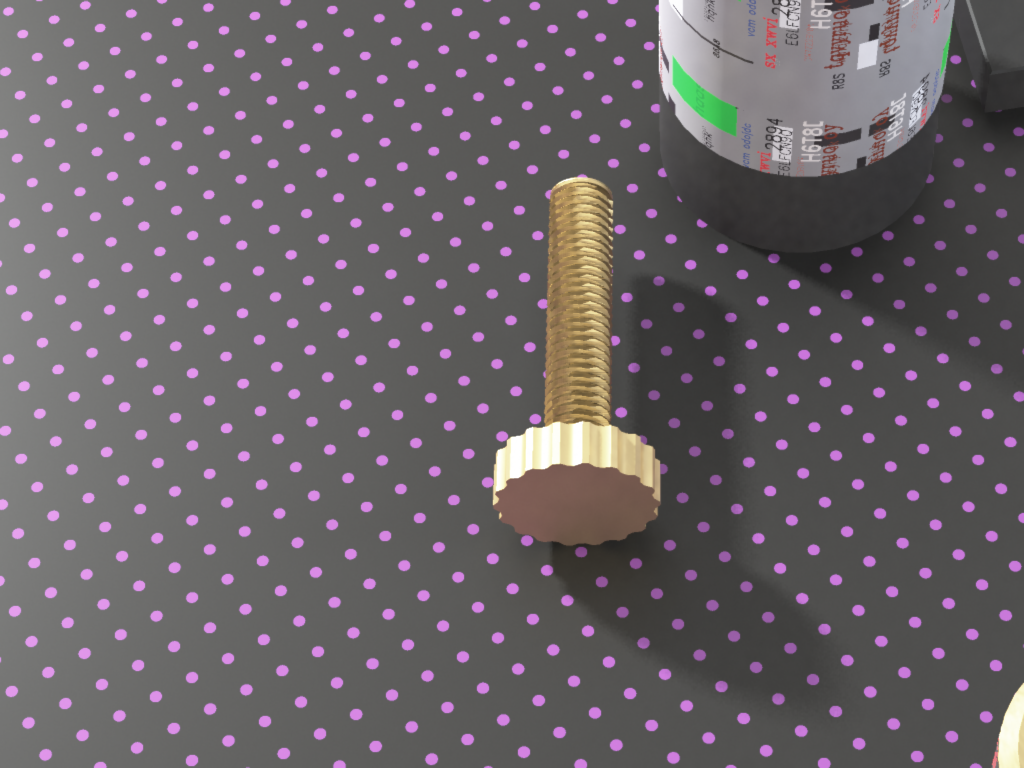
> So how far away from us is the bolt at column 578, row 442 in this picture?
774 mm
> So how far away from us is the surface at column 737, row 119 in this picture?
814 mm
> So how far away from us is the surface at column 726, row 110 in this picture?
814 mm
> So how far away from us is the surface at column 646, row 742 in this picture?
775 mm
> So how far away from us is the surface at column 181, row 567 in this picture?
813 mm
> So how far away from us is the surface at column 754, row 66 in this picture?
790 mm
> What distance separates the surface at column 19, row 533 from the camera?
821 mm
